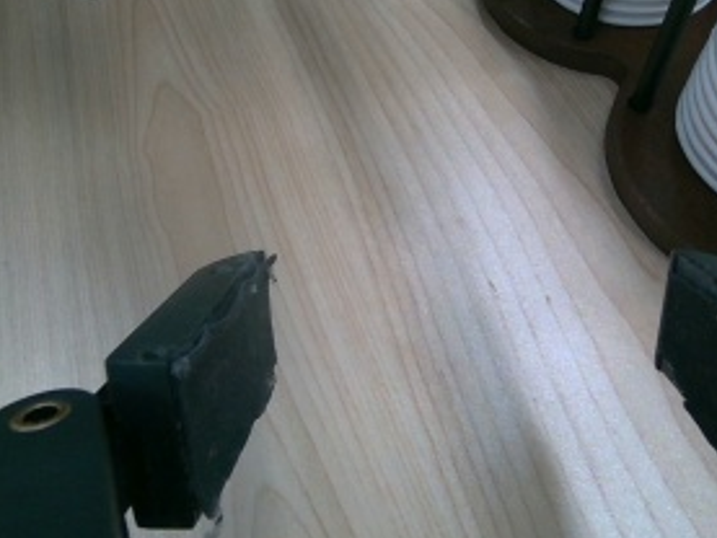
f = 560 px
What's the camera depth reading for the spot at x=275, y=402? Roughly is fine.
165 millimeters
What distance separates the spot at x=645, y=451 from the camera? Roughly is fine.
143 millimeters
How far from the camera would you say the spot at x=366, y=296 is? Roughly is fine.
175 millimeters
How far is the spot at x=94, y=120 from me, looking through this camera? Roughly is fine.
224 millimeters
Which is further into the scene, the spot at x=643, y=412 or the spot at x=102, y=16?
The spot at x=102, y=16
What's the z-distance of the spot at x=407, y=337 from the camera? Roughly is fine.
167 millimeters
